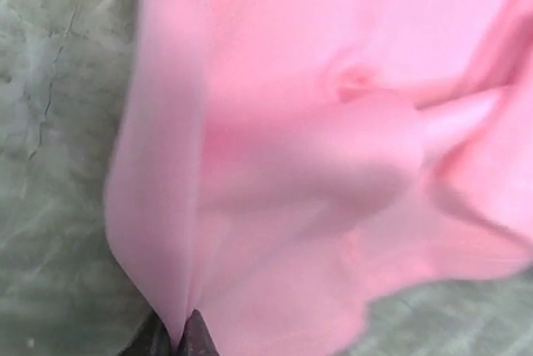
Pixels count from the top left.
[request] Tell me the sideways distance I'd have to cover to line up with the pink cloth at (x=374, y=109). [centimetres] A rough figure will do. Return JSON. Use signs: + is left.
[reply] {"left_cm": -6}
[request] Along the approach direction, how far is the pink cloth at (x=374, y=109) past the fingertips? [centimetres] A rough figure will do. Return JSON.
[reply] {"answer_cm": 6}
